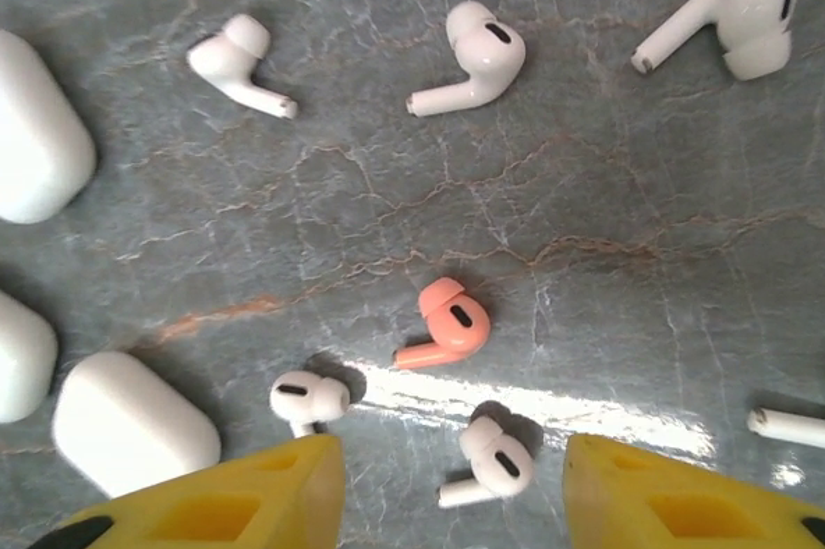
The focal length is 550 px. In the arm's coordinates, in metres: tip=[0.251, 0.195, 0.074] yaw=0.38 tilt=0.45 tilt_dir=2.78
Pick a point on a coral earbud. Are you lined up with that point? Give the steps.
Coral earbud: at (449, 321)
Going straight down, the gripper lands at: (526, 351)
Gap right in the picture ≈ -0.017 m
Gap up in the picture ≈ 0.010 m
Picture right, in the arm's axes = (cos(yaw), sin(yaw)) = (cos(0.38), sin(0.38)) = (0.929, 0.371)
Picture up, in the arm's axes = (-sin(yaw), cos(yaw)) = (-0.371, 0.929)
Move = gap right × picture right + gap up × picture up = -0.017 × (0.929, 0.371) + 0.010 × (-0.371, 0.929) = (-0.020, 0.003) m
Goal = tip + move = (0.251, 0.195) + (-0.020, 0.003) = (0.231, 0.198) m
Distance to move = √((-0.020)² + 0.003²) = 0.02022 m
Lined up (within 0.02 m)? 0.02022 ≥ 0.02, so no
